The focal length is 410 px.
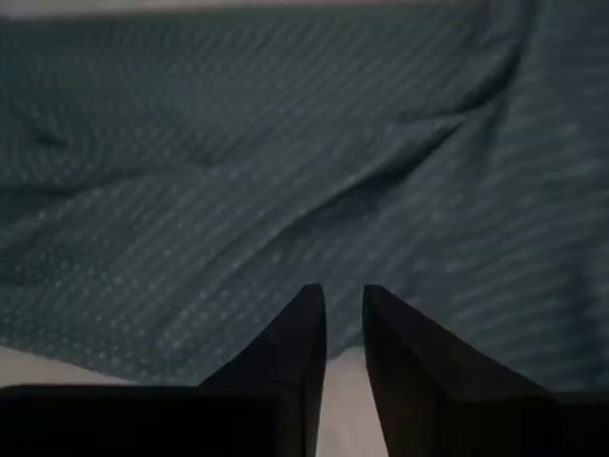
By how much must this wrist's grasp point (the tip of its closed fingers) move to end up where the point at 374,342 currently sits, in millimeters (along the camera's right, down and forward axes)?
(6, 6, -19)

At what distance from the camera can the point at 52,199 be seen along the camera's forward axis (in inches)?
10.26

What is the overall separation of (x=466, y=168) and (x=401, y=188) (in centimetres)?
3.4

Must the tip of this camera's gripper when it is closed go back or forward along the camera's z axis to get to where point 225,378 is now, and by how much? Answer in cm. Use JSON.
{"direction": "back", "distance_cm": 5.0}

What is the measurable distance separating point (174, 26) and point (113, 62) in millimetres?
49

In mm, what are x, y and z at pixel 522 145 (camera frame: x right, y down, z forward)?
(108, -41, 205)

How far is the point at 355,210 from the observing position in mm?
217

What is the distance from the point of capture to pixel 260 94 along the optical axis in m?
0.245

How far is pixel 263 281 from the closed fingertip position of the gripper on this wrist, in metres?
0.118

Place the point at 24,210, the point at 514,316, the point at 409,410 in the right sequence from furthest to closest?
the point at 24,210, the point at 514,316, the point at 409,410

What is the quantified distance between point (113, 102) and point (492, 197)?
0.238 meters

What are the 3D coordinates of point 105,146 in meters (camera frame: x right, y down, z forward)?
(-0.128, -0.053, 0.262)

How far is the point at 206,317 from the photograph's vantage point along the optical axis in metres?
0.226

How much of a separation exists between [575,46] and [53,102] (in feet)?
1.034

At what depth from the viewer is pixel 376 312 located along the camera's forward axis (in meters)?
0.088

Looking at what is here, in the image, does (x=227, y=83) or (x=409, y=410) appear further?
(x=227, y=83)

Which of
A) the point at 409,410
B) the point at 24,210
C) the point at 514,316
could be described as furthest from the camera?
the point at 24,210

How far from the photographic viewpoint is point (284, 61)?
0.245m

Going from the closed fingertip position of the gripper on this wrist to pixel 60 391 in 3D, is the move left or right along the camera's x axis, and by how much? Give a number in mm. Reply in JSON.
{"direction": "left", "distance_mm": 30}

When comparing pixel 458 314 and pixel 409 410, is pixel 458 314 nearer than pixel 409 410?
No

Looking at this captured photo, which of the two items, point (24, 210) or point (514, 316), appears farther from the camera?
point (24, 210)

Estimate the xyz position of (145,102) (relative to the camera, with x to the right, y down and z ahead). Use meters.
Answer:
(-0.103, -0.081, 0.263)

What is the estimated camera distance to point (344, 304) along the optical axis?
0.686ft

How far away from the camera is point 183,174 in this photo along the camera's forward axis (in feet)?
0.811

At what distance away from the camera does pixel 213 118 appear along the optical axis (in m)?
0.249

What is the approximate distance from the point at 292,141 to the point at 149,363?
0.148 meters

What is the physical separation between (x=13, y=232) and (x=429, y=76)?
26.7 centimetres
